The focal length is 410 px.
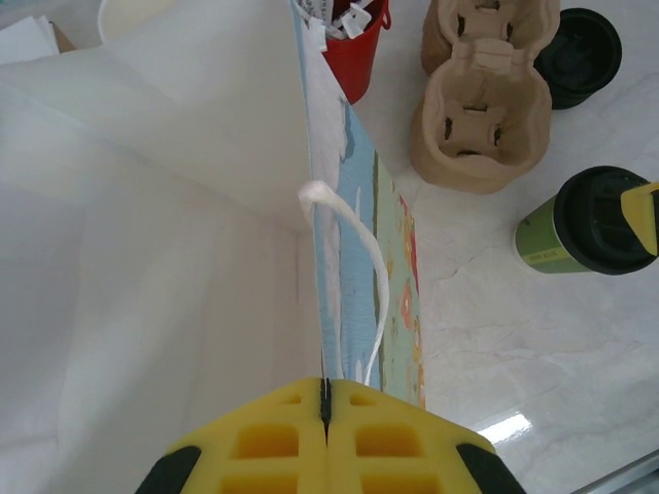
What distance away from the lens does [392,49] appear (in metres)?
0.466

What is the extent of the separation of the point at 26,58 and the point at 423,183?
0.411m

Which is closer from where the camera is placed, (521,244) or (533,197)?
(521,244)

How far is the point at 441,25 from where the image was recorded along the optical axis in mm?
361

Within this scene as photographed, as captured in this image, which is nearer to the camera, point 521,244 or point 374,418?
point 374,418

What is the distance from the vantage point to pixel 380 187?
0.219 m

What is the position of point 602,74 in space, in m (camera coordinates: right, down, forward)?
(0.293, -0.182, 0.419)

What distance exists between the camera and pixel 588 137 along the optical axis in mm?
455

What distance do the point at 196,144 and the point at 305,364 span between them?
0.209m

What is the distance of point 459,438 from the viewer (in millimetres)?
63

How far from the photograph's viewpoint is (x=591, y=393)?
40.3cm

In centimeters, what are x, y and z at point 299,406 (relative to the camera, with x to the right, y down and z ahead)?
(-0.5, 3.0, 7.6)

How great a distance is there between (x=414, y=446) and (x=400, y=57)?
1.567 feet

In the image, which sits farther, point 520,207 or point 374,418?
point 520,207

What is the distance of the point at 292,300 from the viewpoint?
37.1 cm

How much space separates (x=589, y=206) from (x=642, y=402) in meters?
0.240

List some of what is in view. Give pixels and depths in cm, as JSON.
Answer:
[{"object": "takeout coffee", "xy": [541, 242], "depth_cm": 36.1}]

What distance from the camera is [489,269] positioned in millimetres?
423
